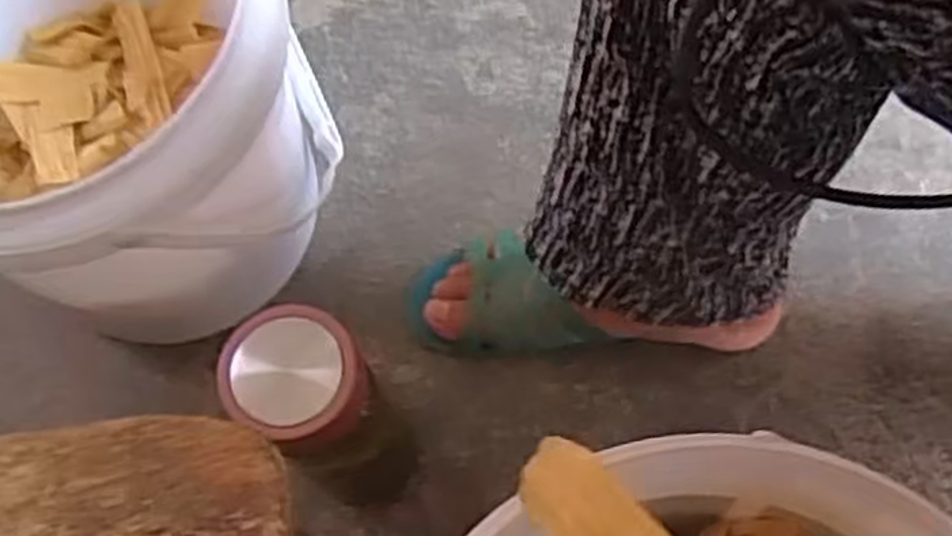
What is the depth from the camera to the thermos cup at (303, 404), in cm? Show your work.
Opposite edges: (231, 334), (412, 474)
Actual size across the line of sight: about 13.1 cm
Size in the image = sqrt((412 - 231)^2 + (474 - 334)^2) = 229 px
Focal length: about 1010 px
Depth = focal length * actual size / size in the image = 1010 * 13.1 / 229 = 57.8 cm
